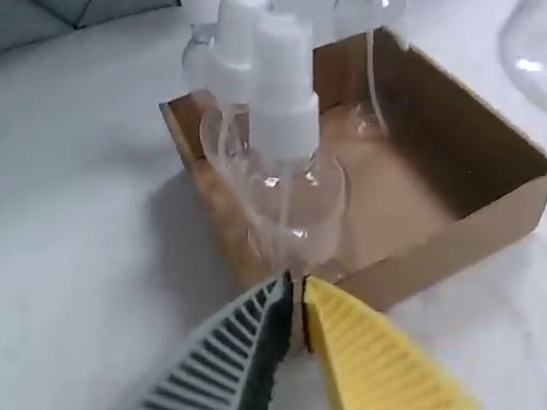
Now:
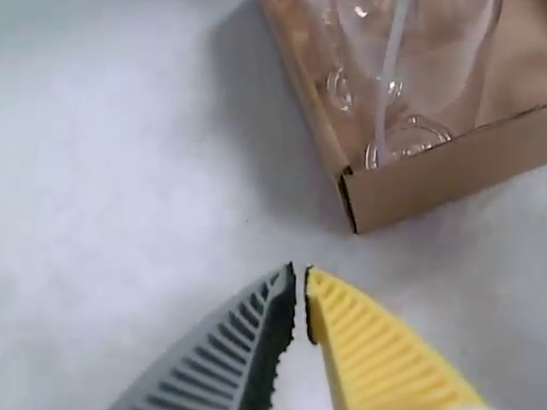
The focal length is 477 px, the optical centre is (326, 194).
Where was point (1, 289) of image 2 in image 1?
out of view
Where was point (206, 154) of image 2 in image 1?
[142, 303]
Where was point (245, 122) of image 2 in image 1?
[177, 273]
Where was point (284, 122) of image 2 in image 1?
[210, 270]
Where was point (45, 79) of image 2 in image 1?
out of view
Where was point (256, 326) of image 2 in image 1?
on the gripper
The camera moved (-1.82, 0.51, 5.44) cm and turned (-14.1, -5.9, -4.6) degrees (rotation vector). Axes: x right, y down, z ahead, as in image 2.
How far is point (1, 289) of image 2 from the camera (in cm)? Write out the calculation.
Match in image 1: out of view, so can't triangulate
Depth by eye ≈ 21.3 cm
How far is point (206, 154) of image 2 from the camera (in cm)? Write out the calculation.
Match in image 1: (142, 303)
Lens distortion: small
With the camera's turn undone = (142, 303) rotated by (14.1, 5.9, 4.6) degrees = (197, 170)
Disparity in y = 170 - 154 = 16 px
Pixels from centre = 170 - 194 = -24 px
Depth = (focal length * move down - pixels from centre * move ahead) / disparity = (477 * 0.51 - (-24) * 5.44) / 16 = (243.27 - (-130.56)) / 16 = 373.83 / 16 = 23.4 cm
